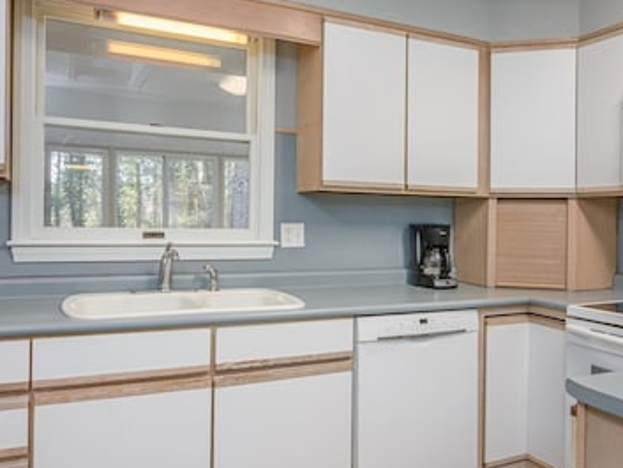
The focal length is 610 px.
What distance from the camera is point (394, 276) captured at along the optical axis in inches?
124

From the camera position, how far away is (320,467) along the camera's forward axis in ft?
7.69

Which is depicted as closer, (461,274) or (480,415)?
(480,415)

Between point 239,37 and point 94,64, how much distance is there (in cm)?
63

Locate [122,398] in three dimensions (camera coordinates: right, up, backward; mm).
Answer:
(-606, -537, -2080)

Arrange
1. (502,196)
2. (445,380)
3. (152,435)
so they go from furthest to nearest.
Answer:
1. (502,196)
2. (445,380)
3. (152,435)

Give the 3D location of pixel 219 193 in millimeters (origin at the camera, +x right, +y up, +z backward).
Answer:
(-414, 188, -2891)

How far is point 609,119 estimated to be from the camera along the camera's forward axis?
2.64 meters

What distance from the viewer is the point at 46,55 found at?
262cm

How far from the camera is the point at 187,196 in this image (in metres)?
2.84

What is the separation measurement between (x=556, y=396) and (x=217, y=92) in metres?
2.07

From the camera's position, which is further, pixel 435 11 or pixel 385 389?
pixel 435 11

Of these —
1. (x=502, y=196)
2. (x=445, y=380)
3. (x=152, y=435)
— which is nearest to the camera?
(x=152, y=435)

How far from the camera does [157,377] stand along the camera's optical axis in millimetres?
2110

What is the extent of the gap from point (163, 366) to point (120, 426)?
8.9 inches

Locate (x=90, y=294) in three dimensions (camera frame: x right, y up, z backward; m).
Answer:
(-0.88, -0.24, -2.58)

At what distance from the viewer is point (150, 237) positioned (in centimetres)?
276

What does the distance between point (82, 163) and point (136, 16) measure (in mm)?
654

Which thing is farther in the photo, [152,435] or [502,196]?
[502,196]

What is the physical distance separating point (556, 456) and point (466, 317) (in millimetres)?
727

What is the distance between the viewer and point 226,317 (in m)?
2.19

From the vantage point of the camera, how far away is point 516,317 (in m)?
2.68

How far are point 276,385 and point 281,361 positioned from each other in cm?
9
